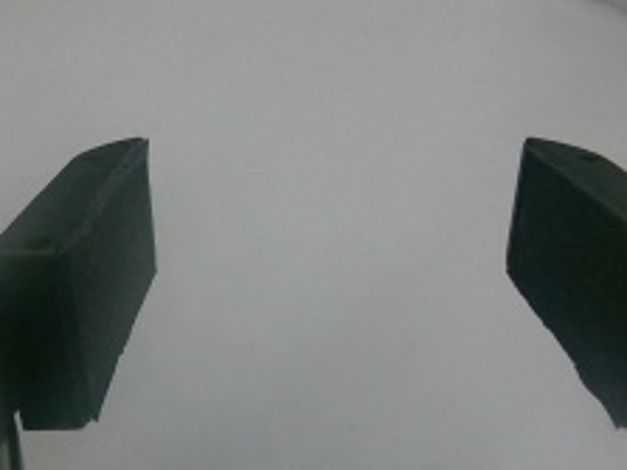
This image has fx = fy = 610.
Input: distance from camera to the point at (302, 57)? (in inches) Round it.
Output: 13 in.
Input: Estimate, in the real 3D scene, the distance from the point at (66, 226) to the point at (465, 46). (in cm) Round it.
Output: 33 cm.
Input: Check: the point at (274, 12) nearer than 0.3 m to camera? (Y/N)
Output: N.
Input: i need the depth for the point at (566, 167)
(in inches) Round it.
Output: 4 in.
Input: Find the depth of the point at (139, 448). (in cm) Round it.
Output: 18 cm.
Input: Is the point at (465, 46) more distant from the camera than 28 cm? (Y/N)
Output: Y.
